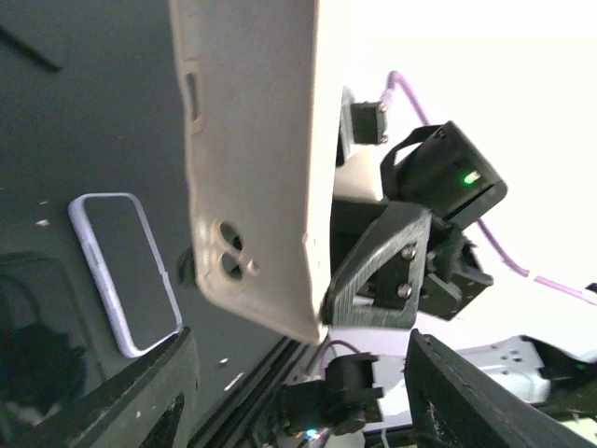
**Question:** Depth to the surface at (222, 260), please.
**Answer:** 19.1 cm

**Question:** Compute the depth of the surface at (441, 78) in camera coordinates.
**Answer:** 70.8 cm

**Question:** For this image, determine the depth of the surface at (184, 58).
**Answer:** 13.6 cm

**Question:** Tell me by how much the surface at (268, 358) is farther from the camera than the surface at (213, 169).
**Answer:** 40.1 cm

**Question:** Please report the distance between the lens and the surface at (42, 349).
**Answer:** 25.7 cm

